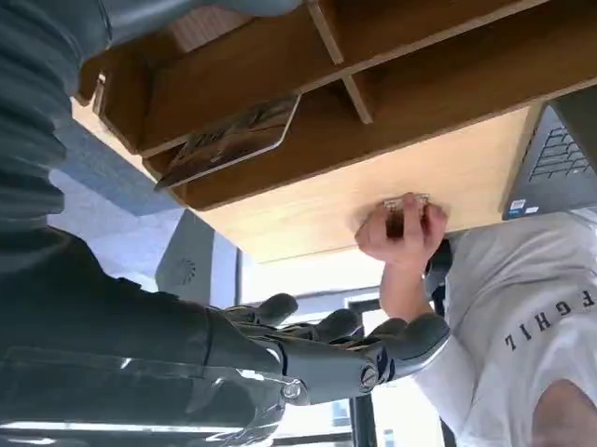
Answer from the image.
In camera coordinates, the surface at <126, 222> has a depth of 1.977 meters.
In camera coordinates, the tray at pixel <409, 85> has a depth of 0.166 meters.
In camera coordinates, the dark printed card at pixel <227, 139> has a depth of 0.154 meters.
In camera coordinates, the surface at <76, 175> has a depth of 1.630 meters.
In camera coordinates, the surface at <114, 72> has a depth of 0.182 meters.
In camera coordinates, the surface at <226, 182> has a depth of 0.194 meters.
